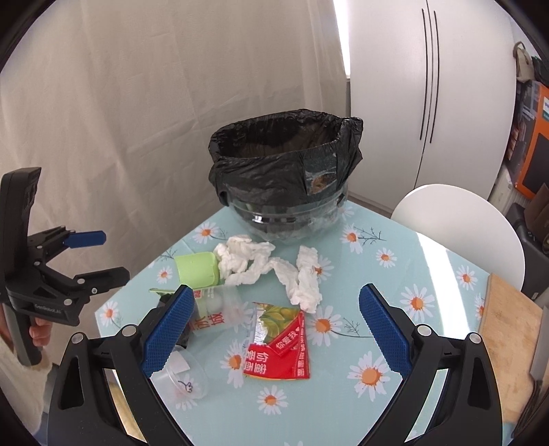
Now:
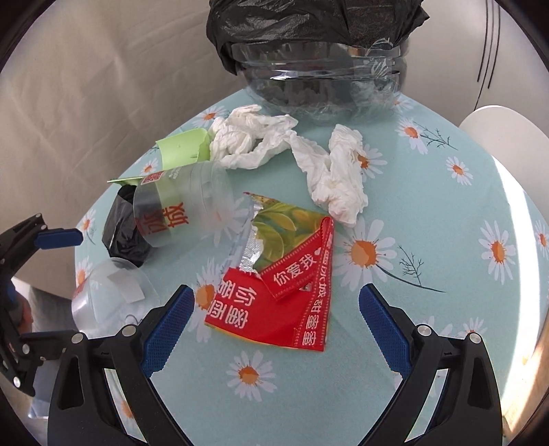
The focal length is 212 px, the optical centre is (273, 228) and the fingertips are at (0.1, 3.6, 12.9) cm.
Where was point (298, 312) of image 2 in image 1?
[292, 360]
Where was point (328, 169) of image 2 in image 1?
[298, 285]
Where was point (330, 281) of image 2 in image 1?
[306, 342]
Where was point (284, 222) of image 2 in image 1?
[277, 316]
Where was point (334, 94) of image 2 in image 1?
[298, 228]
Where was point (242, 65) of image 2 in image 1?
[236, 207]
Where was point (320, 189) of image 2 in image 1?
[295, 298]
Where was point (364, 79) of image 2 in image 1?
[317, 216]
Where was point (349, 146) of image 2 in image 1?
[308, 267]
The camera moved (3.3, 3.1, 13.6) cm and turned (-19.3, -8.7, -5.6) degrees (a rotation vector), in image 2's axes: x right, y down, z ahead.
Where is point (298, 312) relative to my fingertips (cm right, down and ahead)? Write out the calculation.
Match in image 1: (292, 360)
Lens distortion: too large to triangulate
Depth ~ 12.9 cm
Right of the camera ~ 1.6 cm
Down from the camera ~ 5.4 cm
From the fingertips = (right, down, depth) - fingertips = (1.6, 5.4, 12.9) - (0.1, 3.6, 12.9) = (1.5, 1.8, 0.0) cm
If I closed now, would that point be between the fingertips? maybe
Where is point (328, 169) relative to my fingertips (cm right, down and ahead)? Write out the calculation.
Match in image 1: (298, 285)
Lens distortion: too large to triangulate
Depth ~ 16.2 cm
Right of the camera ~ 4.4 cm
Down from the camera ~ -4.7 cm
From the fingertips = (right, down, depth) - fingertips = (4.4, -4.7, 16.2) - (0.1, 3.6, 12.9) = (4.3, -8.3, 3.3) cm
If I closed now, would that point be between the fingertips? no
